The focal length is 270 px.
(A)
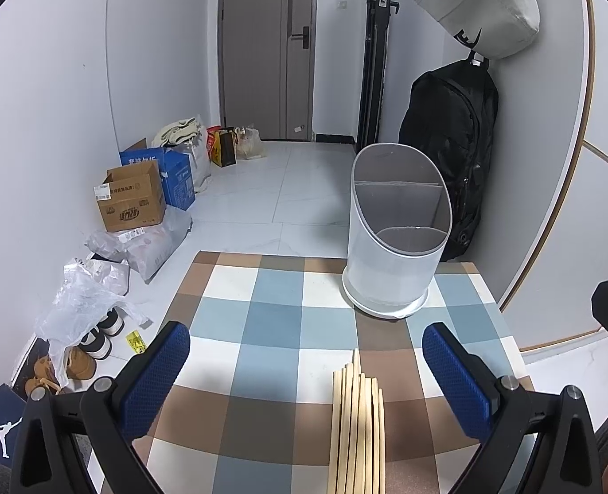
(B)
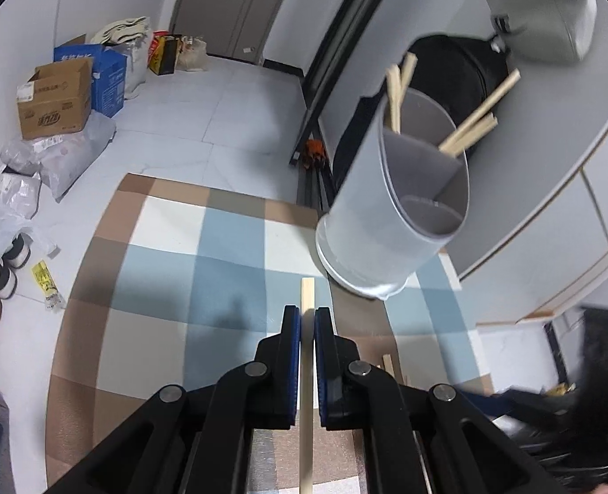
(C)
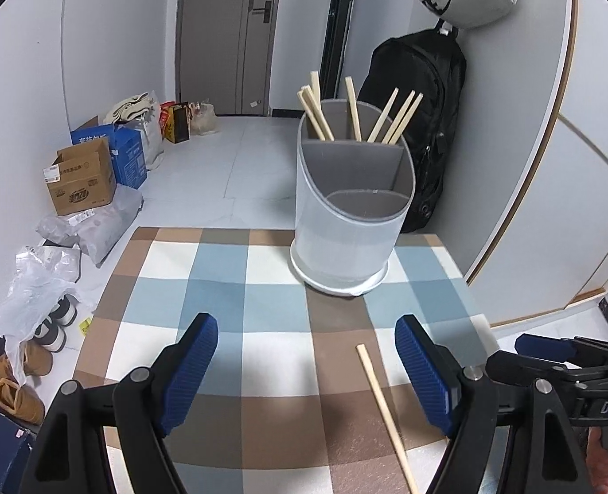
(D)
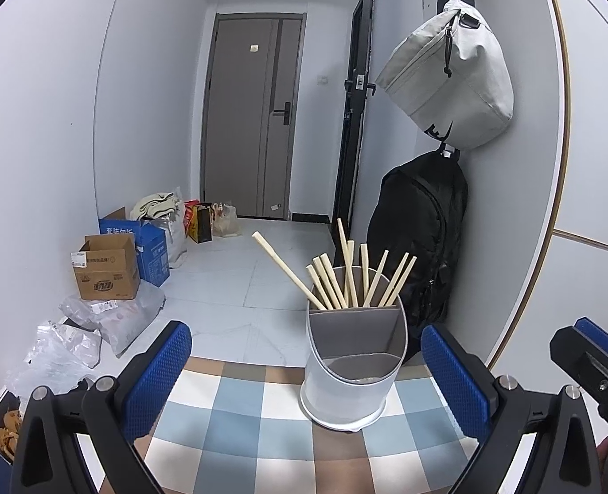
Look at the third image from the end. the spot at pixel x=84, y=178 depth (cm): 68.2
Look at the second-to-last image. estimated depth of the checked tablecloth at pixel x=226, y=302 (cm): 26.5
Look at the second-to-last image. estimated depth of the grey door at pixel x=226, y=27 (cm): 167.8
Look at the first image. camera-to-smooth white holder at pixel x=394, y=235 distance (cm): 26.2
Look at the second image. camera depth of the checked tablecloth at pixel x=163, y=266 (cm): 20.8
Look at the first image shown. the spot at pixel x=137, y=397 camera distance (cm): 6.0
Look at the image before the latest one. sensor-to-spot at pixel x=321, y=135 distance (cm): 25.0
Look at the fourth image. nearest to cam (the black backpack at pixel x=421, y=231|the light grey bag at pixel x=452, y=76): light grey bag
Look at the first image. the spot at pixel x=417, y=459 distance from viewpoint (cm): 17.0
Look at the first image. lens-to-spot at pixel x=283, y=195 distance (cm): 150.7
